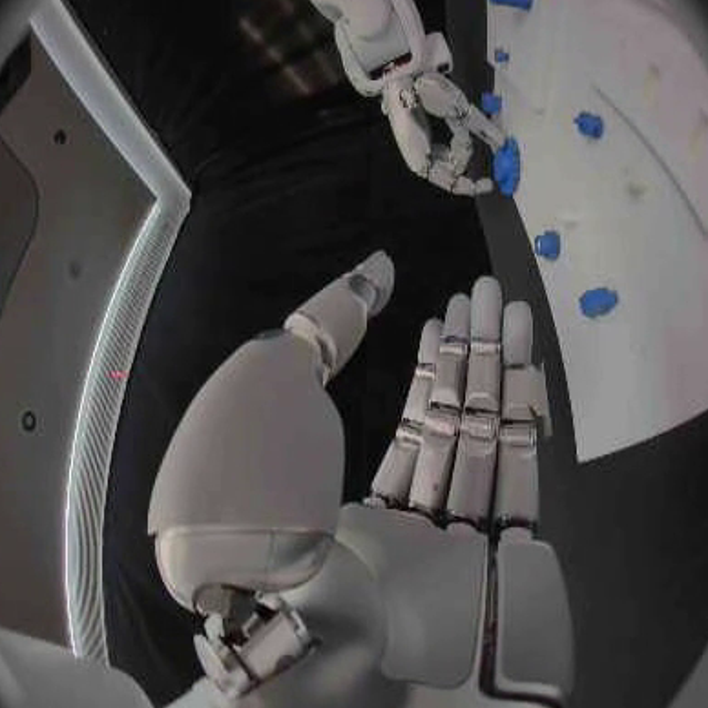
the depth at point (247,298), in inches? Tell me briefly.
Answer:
Looks like 44.0 inches.
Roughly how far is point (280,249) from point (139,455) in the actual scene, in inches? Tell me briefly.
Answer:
Somewhere around 46.4 inches.
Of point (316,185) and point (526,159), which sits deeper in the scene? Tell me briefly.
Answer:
Farther: point (316,185)
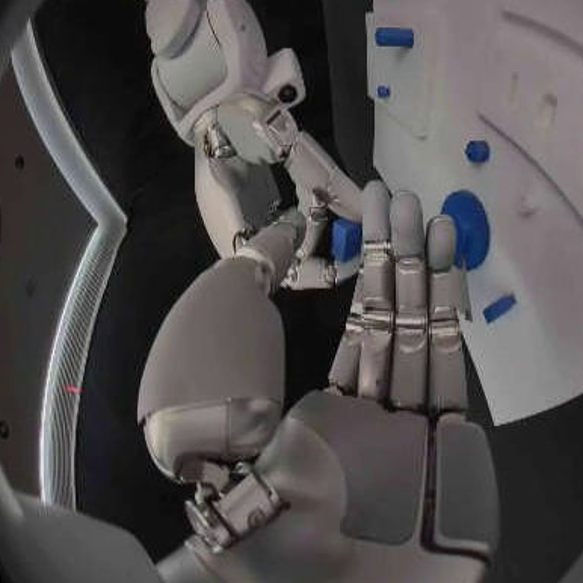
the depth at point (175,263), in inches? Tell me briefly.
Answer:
Looks like 48.8 inches.
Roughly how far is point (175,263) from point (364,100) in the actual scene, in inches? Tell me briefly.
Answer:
Somewhere around 50.7 inches.
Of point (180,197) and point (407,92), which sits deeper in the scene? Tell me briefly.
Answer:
Farther: point (180,197)
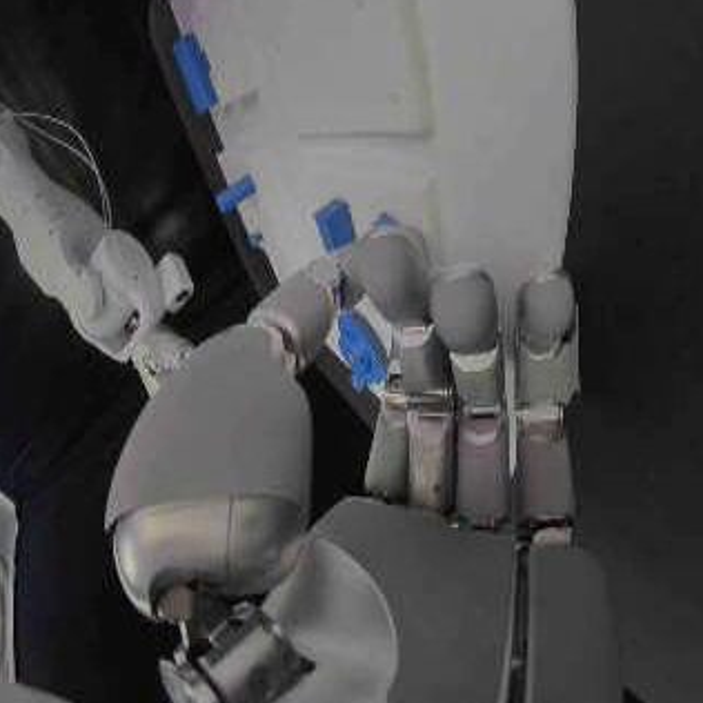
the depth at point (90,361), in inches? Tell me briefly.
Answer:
Looks like 52.3 inches.
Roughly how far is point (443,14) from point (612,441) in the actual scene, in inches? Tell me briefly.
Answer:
Somewhere around 6.0 inches.
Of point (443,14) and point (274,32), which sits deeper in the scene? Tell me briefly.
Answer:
Farther: point (274,32)
